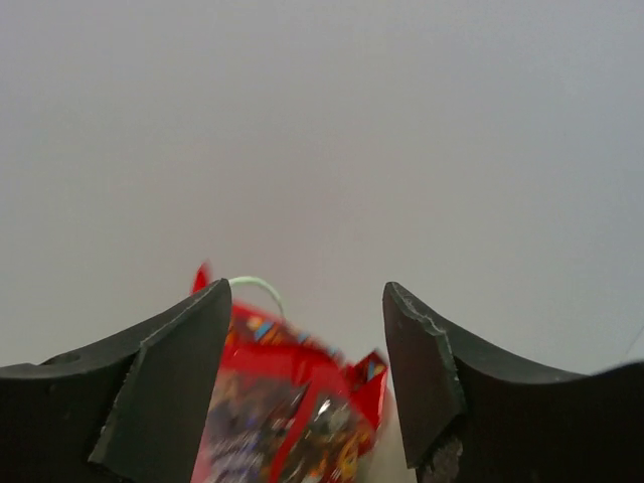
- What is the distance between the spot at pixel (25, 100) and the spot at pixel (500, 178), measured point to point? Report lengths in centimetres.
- roughly 38.0 centimetres
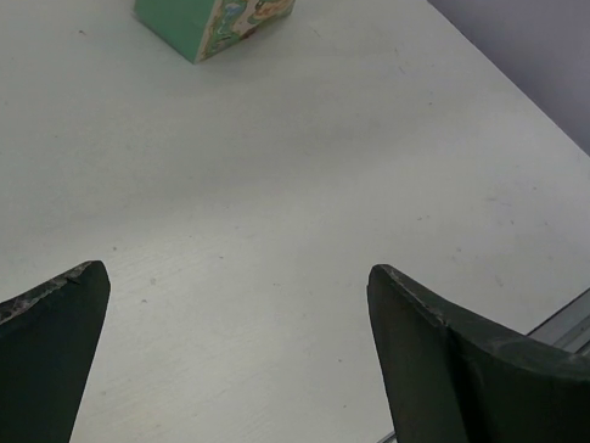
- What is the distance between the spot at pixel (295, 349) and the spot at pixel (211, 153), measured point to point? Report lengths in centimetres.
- roughly 22.1 centimetres
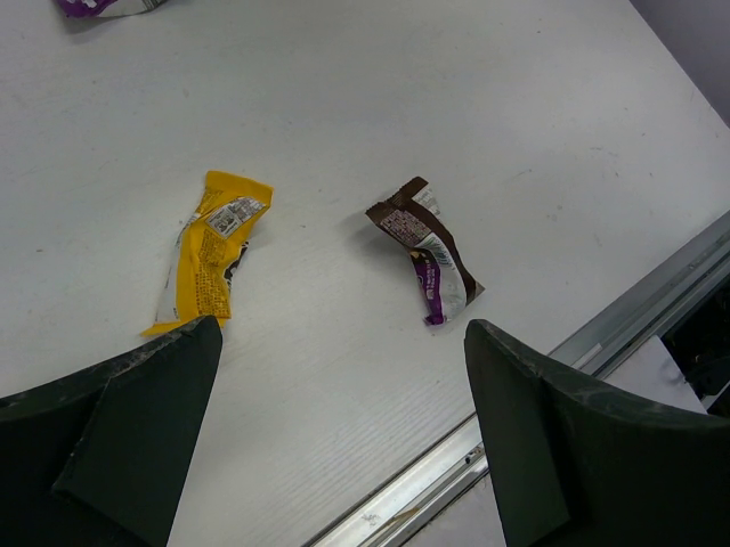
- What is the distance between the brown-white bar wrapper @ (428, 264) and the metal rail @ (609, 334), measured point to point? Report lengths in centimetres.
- roughly 20.1 centimetres
